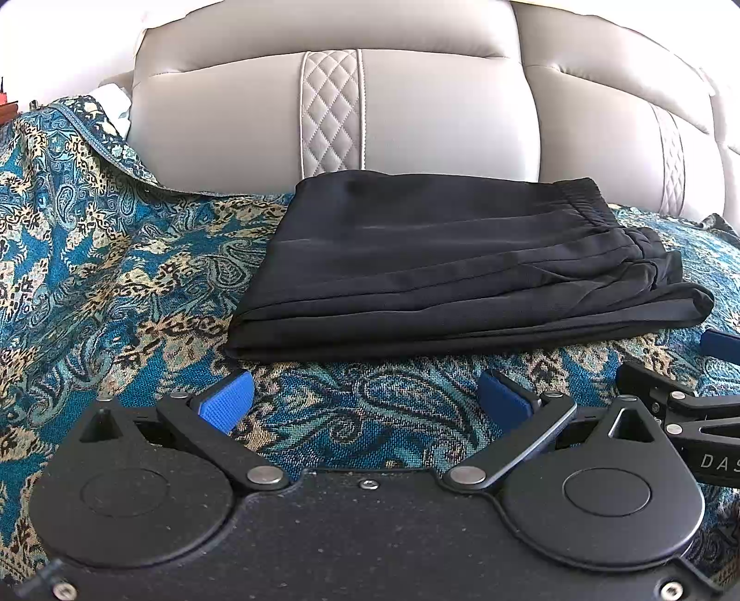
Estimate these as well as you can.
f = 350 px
range to the surface at (602, 115) (centimeters) = 45
camera-to-grey leather sofa backrest at (416, 120) distance (centimeters) = 43
the surface at (559, 507) observed depth (centimeters) = 4
which nearer the surface at (385, 256) or the surface at (275, 392) = surface at (275, 392)
nearer the camera, the surface at (85, 281) or the surface at (505, 334) = surface at (505, 334)
viewer distance to the surface at (157, 368) (centimeters) = 16
Euclidean the surface at (385, 256)–the grey leather sofa backrest at (416, 120) (centimeters) = 31
